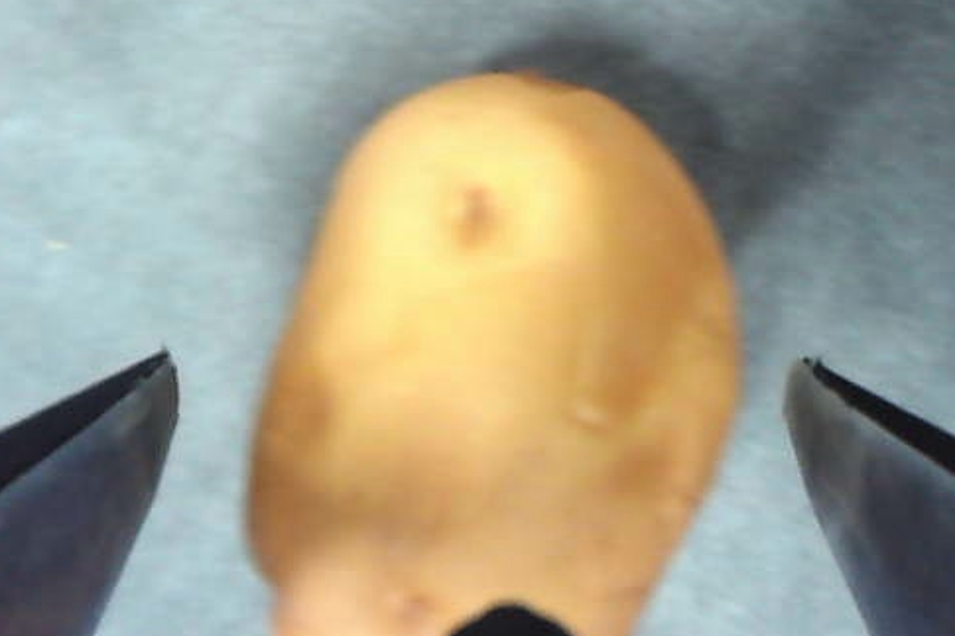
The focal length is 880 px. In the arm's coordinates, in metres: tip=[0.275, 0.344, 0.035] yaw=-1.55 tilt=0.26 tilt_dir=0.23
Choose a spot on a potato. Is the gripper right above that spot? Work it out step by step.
Potato: at (493, 367)
Spot straight below the gripper: (497, 376)
Offset right in the image ≈ 0.001 m
Offset up in the image ≈ 0.012 m
Image right, in the arm's axes = (cos(yaw), sin(yaw)) = (cos(-1.55), sin(-1.55)) = (0.021, -1.000)
Image up, in the arm's axes = (-sin(yaw), cos(yaw)) = (1.000, 0.021)
Move = offset right × image right + offset up × image up = 0.001 × (0.021, -1.000) + 0.012 × (1.000, 0.021) = (0.012, -0.001) m
New position = tip + move = (0.275, 0.344) + (0.012, -0.001) = (0.287, 0.343) m
Distance to move = √(0.012² + (-0.001)²) = 0.012 m
Lined up (within 0.02 m)? 0.012 < 0.02, so yes
